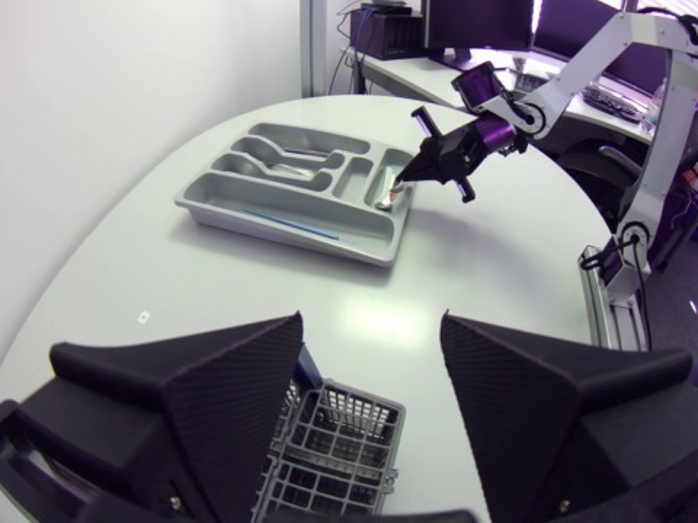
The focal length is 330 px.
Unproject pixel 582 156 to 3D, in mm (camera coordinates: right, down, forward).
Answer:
(910, -399, 1005)

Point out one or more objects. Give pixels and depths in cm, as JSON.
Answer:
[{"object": "organizer", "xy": [282, 228], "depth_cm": 43.6}, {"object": "basket", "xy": [343, 436], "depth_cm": 20.2}]

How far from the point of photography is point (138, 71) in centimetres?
50.7

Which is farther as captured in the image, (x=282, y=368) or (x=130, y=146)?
(x=130, y=146)

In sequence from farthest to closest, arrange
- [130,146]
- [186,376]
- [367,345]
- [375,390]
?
[130,146] > [367,345] > [375,390] > [186,376]

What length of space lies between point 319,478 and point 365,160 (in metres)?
0.50

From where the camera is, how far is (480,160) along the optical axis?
0.41m

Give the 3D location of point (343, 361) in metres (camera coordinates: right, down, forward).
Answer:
(-0.007, 0.115, 0.367)

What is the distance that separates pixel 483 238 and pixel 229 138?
602mm

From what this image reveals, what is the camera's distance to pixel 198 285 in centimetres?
43.5

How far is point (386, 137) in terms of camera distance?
703 millimetres

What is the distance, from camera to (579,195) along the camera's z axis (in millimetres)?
580

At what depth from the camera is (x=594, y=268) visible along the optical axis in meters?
0.40

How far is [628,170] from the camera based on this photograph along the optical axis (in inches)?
29.14

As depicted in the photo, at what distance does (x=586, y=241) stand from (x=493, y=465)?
0.59 metres

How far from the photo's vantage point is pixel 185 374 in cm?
4.8

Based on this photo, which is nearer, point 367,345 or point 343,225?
point 367,345

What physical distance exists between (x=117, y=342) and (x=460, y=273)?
0.50m
